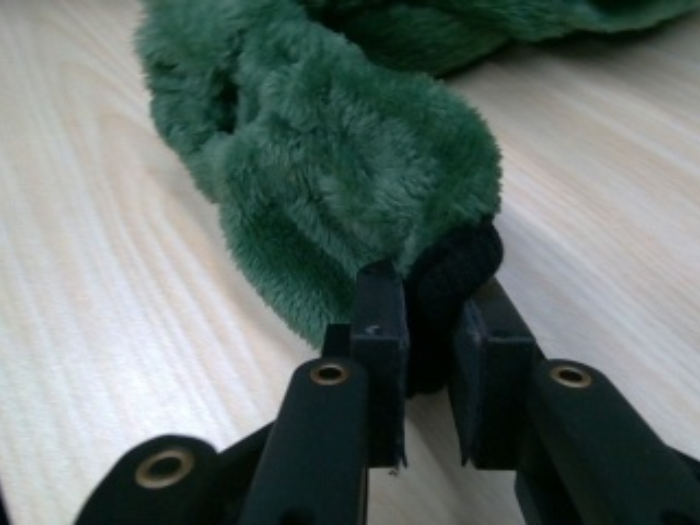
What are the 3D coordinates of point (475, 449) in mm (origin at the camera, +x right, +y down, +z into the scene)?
(20, 29, 73)

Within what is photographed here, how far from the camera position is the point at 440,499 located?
0.10 metres

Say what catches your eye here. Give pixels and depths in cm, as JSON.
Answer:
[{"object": "green garment", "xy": [337, 141], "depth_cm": 8.5}]

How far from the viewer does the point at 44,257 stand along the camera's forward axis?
0.15 metres

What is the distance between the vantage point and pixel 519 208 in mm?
132

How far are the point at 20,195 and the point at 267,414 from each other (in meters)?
0.12

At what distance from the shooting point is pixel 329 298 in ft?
0.30

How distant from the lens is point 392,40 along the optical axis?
0.16m

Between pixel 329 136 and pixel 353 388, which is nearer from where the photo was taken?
pixel 353 388

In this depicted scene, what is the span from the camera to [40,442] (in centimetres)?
12.1

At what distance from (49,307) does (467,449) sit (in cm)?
12.5

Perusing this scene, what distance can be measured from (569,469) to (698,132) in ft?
0.42

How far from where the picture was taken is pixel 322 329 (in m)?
0.09

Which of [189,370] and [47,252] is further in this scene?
[47,252]

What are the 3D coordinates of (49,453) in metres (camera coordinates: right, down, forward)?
(-0.073, 0.047, 0.119)

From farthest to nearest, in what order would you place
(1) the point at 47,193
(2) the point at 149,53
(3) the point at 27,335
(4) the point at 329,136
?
(1) the point at 47,193, (3) the point at 27,335, (2) the point at 149,53, (4) the point at 329,136

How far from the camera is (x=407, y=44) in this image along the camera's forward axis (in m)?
0.16

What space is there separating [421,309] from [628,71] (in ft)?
0.41
